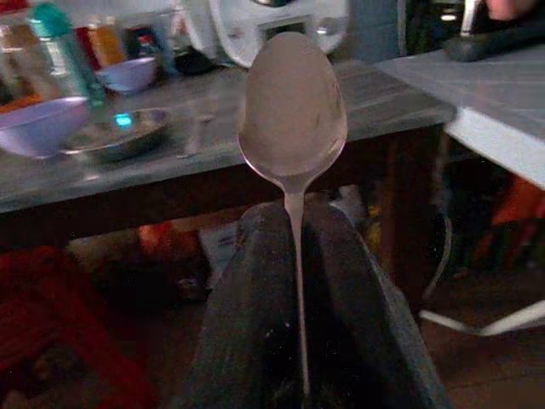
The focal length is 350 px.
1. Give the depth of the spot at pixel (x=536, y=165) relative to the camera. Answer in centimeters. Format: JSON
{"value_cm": 32}
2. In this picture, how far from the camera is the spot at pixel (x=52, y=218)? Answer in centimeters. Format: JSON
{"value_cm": 43}
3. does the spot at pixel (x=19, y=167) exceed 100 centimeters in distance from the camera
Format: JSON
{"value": false}
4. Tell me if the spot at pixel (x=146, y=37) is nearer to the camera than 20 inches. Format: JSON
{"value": false}
